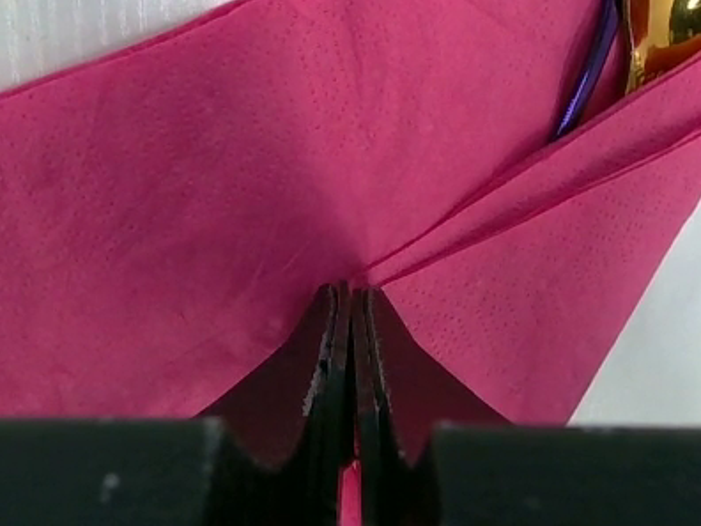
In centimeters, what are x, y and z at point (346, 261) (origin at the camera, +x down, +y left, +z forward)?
(0.0, 0.1, 14.5)

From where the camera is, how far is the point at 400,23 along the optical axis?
0.415ft

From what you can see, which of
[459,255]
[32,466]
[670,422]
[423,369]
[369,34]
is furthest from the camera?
[670,422]

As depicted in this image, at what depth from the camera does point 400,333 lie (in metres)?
0.117

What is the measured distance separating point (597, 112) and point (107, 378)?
117 millimetres

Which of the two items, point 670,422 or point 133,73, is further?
point 670,422

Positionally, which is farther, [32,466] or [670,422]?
[670,422]

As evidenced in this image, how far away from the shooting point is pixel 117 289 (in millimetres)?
128

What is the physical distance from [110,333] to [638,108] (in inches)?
4.60

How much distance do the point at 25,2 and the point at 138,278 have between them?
0.050m

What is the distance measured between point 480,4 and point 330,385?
8.0 centimetres

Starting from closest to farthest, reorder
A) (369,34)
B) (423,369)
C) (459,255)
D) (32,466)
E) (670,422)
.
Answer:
(32,466), (423,369), (369,34), (459,255), (670,422)

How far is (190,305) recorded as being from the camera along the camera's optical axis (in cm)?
13.6

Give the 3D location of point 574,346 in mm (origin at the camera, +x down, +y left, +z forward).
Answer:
(20, -54, 168)

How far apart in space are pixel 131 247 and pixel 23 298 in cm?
2.0

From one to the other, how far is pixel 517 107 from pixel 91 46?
84 mm

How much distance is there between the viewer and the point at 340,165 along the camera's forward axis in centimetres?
13.4

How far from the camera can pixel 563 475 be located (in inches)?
1.30

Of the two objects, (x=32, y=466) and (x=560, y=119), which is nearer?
(x=32, y=466)

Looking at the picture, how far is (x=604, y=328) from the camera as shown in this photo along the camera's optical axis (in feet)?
0.555

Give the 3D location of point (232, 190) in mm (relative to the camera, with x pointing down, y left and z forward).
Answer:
(-13, 22, 129)

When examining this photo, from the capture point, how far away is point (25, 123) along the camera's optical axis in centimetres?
10.9

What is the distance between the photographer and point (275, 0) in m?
0.116
